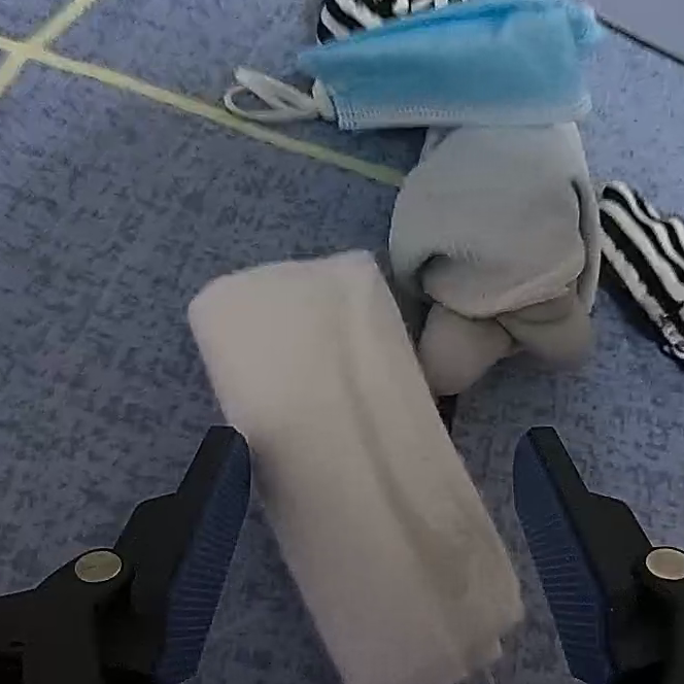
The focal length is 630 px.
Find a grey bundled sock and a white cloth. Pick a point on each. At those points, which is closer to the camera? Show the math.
Grey bundled sock: pixel (497, 210), depth: about 14.8 cm
White cloth: pixel (388, 541), depth: about 11.8 cm
Comparison: 11.8 < 14.8
Closer: white cloth
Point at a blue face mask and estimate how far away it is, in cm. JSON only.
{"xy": [497, 57], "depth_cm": 14.7}
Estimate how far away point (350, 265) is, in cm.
15.4
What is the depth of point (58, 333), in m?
0.14
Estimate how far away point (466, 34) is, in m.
0.15
